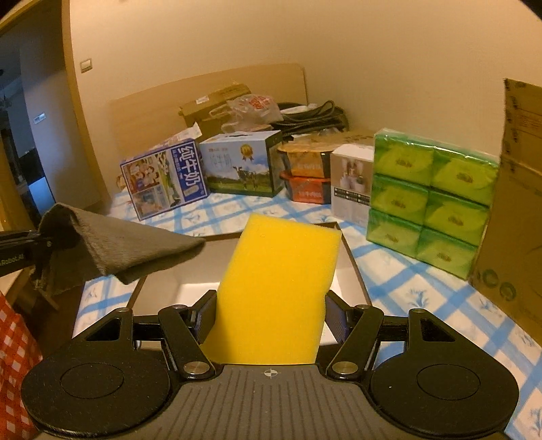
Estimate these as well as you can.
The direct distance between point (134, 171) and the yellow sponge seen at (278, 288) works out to 31.9 in.
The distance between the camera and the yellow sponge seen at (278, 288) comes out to 5.2 in.
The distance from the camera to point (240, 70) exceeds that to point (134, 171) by 24.9 in.
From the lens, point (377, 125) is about 44.8 in away.
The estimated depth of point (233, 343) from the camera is 4.6 in.
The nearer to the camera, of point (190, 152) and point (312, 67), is point (190, 152).
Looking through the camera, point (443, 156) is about 14.3 in away.
